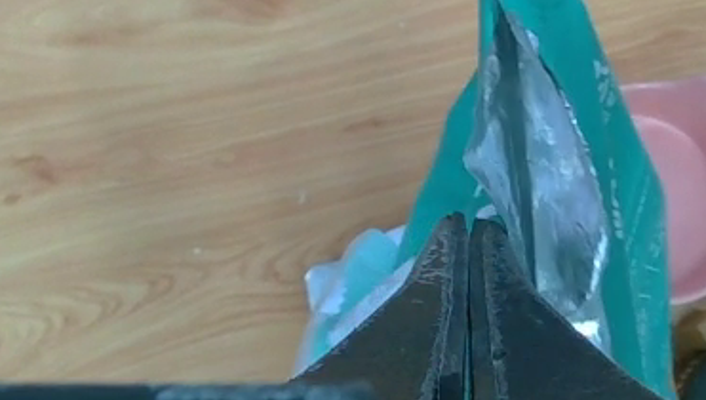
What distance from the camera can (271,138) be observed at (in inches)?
19.43

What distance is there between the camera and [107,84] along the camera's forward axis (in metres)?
0.496

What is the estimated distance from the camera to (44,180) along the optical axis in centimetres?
48.4

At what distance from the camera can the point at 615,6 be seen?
20.52 inches

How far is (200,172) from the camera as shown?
48.8 centimetres

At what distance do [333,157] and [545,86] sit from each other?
359mm

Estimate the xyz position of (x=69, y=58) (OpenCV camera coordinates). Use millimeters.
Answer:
(-161, -83, 499)

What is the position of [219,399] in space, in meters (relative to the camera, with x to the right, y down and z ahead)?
(-0.005, 0.008, 0.036)

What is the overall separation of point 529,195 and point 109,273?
377 millimetres

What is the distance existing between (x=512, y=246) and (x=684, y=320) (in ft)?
1.271

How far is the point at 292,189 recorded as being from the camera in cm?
48.8

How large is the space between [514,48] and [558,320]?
0.056 metres

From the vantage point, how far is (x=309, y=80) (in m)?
0.502

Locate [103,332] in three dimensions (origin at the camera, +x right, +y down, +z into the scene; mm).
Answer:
(-130, 69, 469)

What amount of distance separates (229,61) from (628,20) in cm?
25.8

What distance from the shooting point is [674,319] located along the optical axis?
0.470 meters

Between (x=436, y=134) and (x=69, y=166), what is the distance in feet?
0.684

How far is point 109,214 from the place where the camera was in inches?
18.95
